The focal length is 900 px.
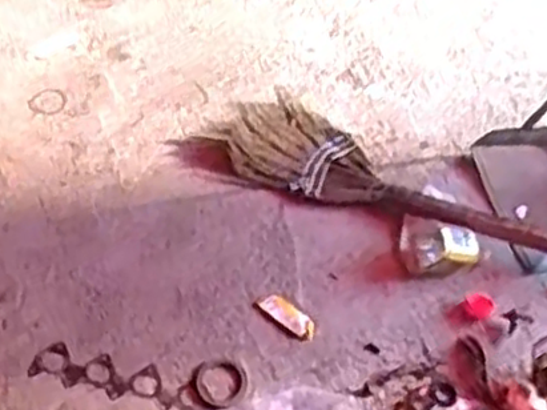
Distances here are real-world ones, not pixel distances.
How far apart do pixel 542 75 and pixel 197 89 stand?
76.9 centimetres

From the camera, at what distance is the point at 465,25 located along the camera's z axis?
218.5 cm

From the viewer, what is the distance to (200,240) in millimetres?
1744

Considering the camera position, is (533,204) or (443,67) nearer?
(533,204)

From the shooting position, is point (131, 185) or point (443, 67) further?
point (443, 67)

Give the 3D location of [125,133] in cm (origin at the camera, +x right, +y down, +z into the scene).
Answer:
(-31.8, -15.3, 191.1)

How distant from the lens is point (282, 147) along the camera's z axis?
1.893 m

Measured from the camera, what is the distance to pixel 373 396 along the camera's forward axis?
5.214 feet

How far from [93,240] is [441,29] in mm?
989

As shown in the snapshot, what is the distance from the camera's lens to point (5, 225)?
5.743ft

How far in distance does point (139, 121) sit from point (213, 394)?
25.80 inches

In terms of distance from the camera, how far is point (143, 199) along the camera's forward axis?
1793mm

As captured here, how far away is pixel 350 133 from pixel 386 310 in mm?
422

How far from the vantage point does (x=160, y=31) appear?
83.42 inches

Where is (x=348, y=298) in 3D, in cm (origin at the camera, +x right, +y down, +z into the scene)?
(13.7, 17.5, 170.3)

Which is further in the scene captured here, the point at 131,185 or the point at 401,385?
the point at 131,185

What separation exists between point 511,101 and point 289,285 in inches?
27.46

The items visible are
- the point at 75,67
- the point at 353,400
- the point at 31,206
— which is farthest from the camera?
the point at 75,67

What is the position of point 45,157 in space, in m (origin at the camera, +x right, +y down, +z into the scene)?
(-0.478, -0.099, 1.852)

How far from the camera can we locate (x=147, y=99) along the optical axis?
6.499ft

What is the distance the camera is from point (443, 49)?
6.971 ft

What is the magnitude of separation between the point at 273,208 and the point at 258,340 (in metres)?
0.287

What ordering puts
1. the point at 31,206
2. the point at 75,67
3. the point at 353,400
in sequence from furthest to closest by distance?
the point at 75,67 → the point at 31,206 → the point at 353,400
